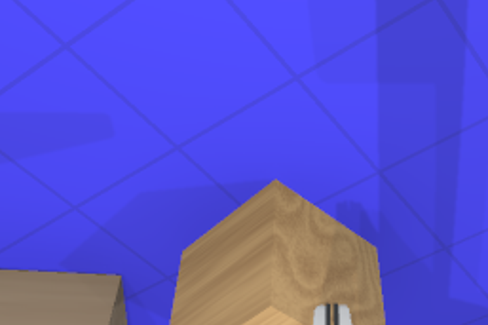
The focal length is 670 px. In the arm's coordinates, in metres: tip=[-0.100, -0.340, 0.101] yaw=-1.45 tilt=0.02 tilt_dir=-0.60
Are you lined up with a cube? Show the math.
Cube: pixel (270, 306)
Spot straight below the gripper: (322, 106)
Error right in the picture ~ -0.016 m
Error up in the picture ~ -0.028 m
Picture right, in the arm's axes = (cos(yaw), sin(yaw)) = (cos(-1.45), sin(-1.45)) = (0.121, -0.993)
Picture up, in the arm's axes = (-sin(yaw), cos(yaw)) = (0.993, 0.121)
Move = error right * picture right + error up * picture up = -0.016 * (0.121, -0.993) + (-0.028) * (0.993, 0.121) = (-0.030, 0.012) m
Goal = tip + move = (-0.100, -0.340) + (-0.030, 0.012) = (-0.130, -0.328) m
Length of the move = sqrt((-0.030)**2 + 0.012**2) = 0.032 m
Lined up (within 0.02 m)? 0.032 >= 0.02, so no
